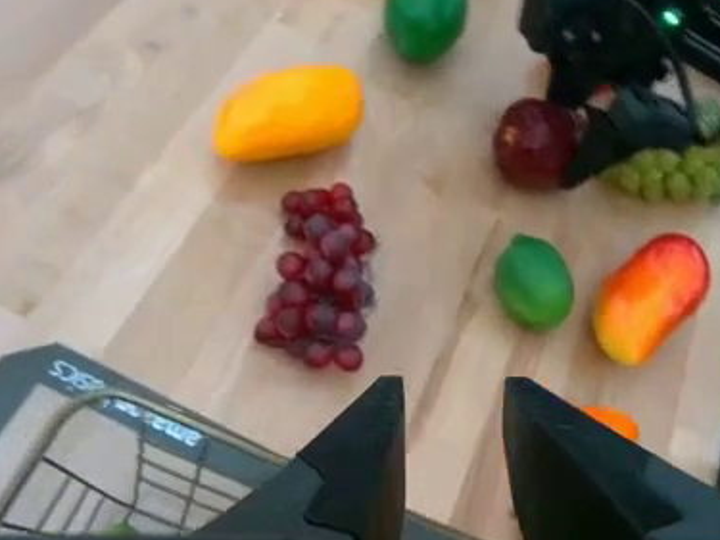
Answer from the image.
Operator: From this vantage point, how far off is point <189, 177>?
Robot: 0.436 m
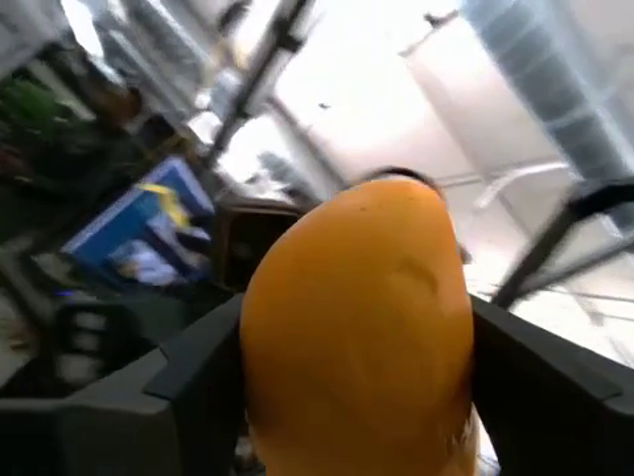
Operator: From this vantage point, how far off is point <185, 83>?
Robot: 4.440 m
